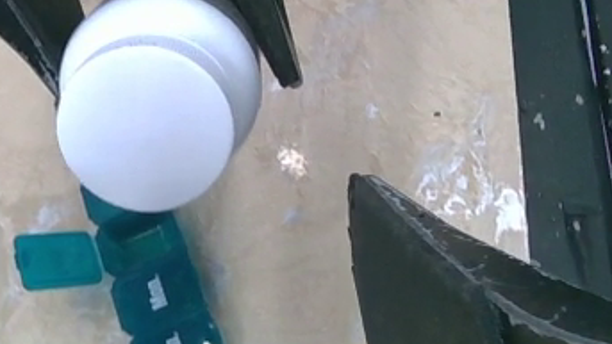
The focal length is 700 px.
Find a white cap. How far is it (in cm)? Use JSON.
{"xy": [161, 75], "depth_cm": 14.4}
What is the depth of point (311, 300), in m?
0.32
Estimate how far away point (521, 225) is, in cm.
31.4
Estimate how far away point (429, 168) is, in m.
0.34
